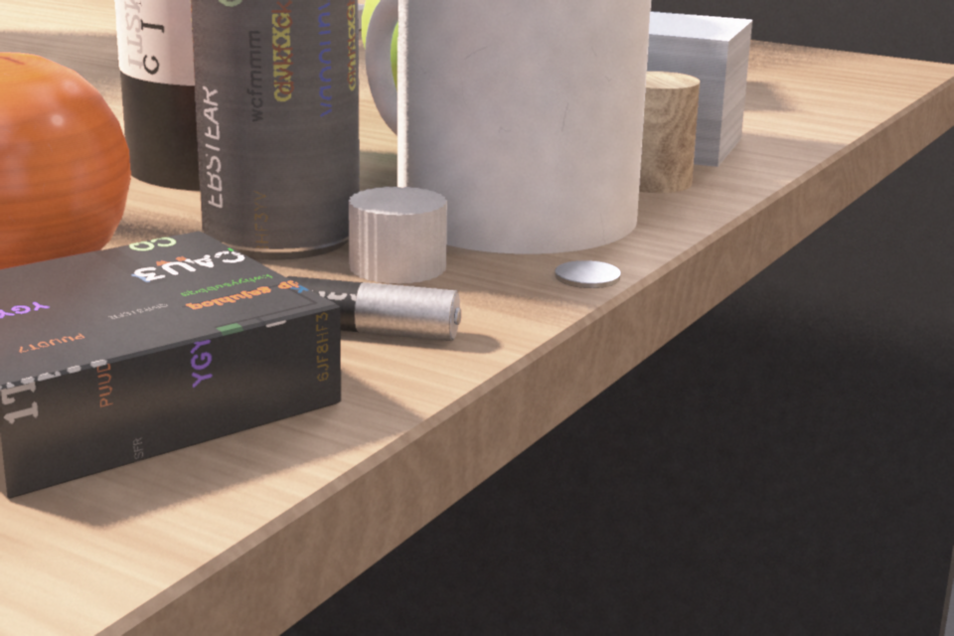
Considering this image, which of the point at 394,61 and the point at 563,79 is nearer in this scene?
the point at 563,79

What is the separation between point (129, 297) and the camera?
362 mm

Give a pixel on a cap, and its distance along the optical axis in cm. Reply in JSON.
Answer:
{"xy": [397, 235], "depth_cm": 44.9}

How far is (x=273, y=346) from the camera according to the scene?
353 mm

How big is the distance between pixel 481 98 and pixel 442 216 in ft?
0.14

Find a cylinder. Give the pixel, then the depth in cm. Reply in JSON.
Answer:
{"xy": [669, 132], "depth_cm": 54.6}

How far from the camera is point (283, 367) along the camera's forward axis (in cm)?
35.6

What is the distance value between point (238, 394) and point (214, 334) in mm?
17

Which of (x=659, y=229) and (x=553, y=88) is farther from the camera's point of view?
(x=659, y=229)

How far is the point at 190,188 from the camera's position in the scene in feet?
1.78

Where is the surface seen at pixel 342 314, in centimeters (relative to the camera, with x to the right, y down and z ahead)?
(-3.8, -0.1, 41.0)

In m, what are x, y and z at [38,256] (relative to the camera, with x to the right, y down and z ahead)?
(-0.126, -0.018, 0.418)

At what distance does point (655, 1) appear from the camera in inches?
39.47

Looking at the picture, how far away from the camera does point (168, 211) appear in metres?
0.52

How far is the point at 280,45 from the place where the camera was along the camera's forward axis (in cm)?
44.5

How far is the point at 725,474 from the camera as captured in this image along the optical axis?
1088 millimetres

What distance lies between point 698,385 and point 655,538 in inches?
5.49

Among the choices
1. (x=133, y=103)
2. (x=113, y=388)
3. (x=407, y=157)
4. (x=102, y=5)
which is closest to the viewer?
(x=113, y=388)

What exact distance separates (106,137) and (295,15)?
0.07m
